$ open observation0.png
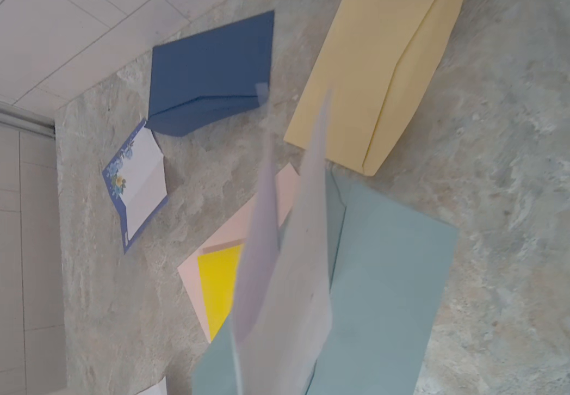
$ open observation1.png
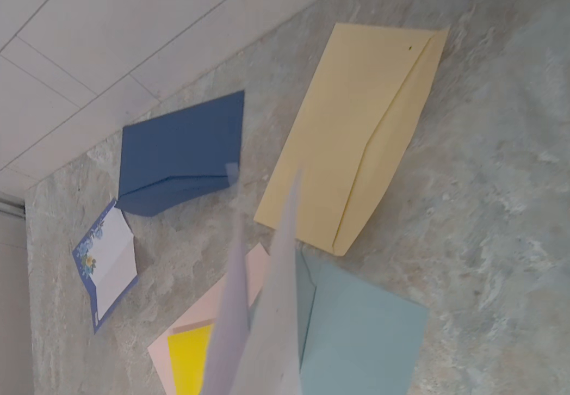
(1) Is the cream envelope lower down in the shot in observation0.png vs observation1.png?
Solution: no
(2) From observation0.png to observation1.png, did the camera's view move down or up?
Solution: up
